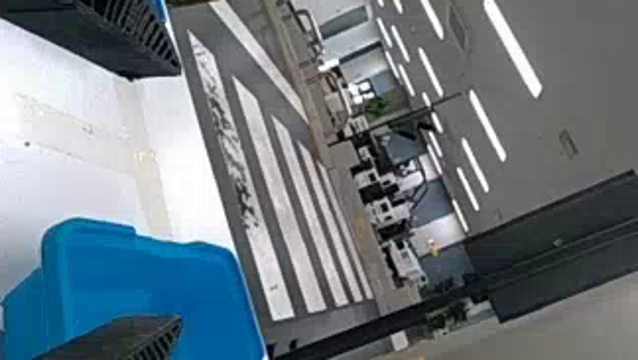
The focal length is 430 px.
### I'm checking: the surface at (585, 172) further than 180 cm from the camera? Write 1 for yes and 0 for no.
1

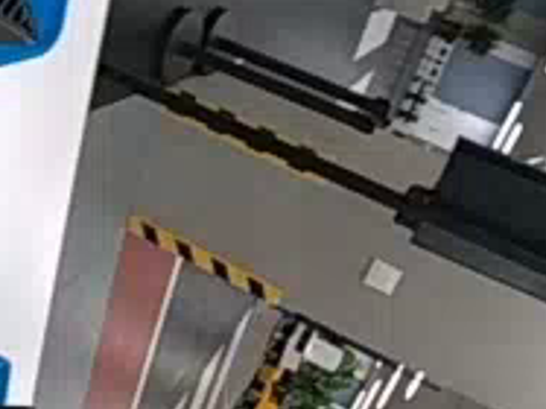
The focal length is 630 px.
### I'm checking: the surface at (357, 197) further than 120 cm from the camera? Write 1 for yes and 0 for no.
1

